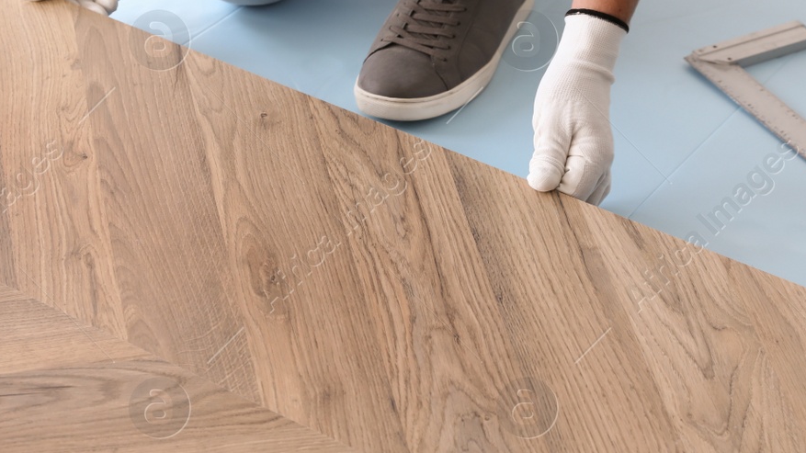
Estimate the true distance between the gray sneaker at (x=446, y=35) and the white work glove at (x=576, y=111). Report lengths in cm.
about 27 cm

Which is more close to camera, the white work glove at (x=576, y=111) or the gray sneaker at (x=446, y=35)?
the white work glove

